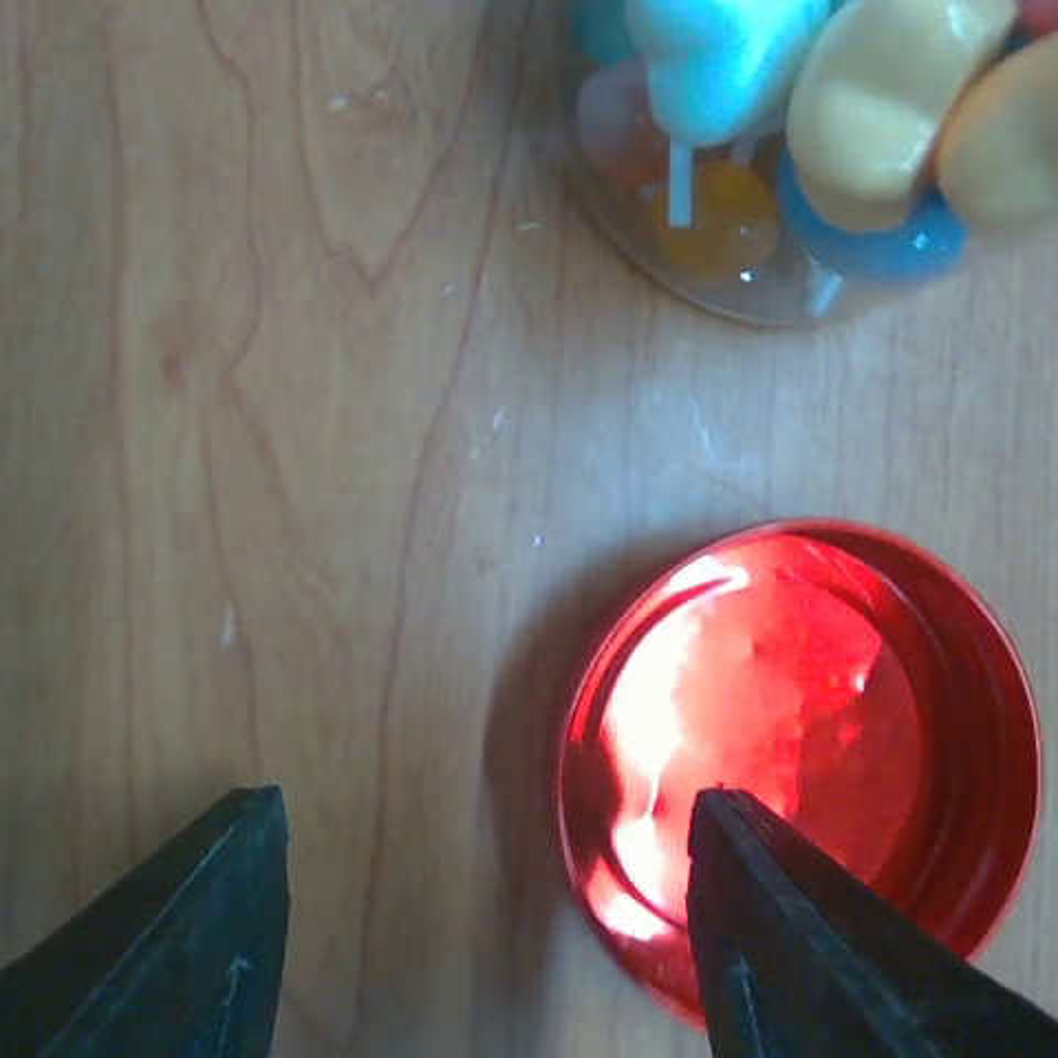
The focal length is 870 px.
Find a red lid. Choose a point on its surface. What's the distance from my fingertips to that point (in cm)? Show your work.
Where the fingertips would meet: pixel (492, 844), depth: about 9.5 cm
Red lid: pixel (810, 666), depth: about 11.7 cm
Ahead = object depth - fingertip depth = 11.7 - 9.5 = 2.2 cm
Right of the fingertips: about 4.3 cm
Down from the fingertips: about -1.6 cm
Total distance = sqrt(ahead^2 + right^2 + down^2) = sqrt(2.2^2 + 4.3^2 + (-1.6)^2) = 5.1 cm
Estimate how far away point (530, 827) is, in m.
0.11
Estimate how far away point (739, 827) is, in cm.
8.2
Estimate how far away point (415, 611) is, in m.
0.11
